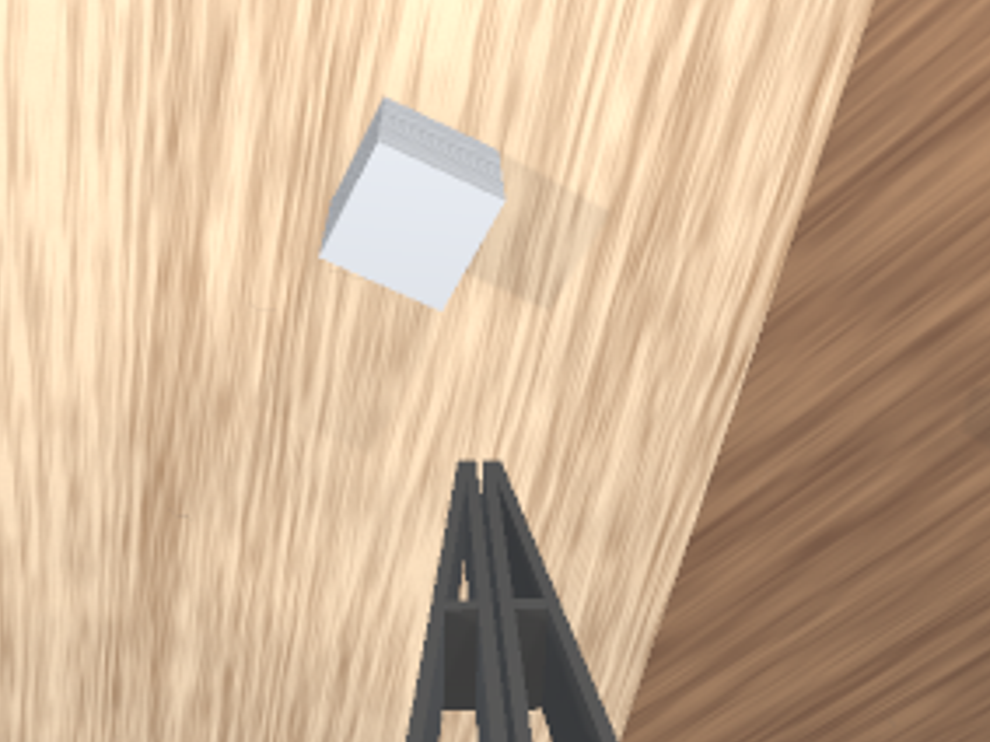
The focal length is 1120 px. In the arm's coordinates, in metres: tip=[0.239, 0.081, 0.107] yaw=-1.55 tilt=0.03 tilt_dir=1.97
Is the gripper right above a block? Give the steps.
Block: at (414, 204)
Spot straight below the gripper: (458, 125)
Error right in the picture ≈ -0.010 m
Error up in the picture ≈ -0.008 m
Picture right, in the arm's axes = (cos(yaw), sin(yaw)) = (cos(-1.55), sin(-1.55)) = (0.021, -1.000)
Picture up, in the arm's axes = (-sin(yaw), cos(yaw)) = (1.000, 0.021)
Move = error right × picture right + error up × picture up = -0.010 × (0.021, -1.000) + (-0.008) × (1.000, 0.021) = (-0.008, 0.010) m
Goal = tip + move = (0.239, 0.081) + (-0.008, 0.010) = (0.231, 0.091) m
Length of the move = √((-0.008)² + 0.010²) = 0.013 m
Lined up (within 0.02 m)? 0.013 < 0.02, so yes
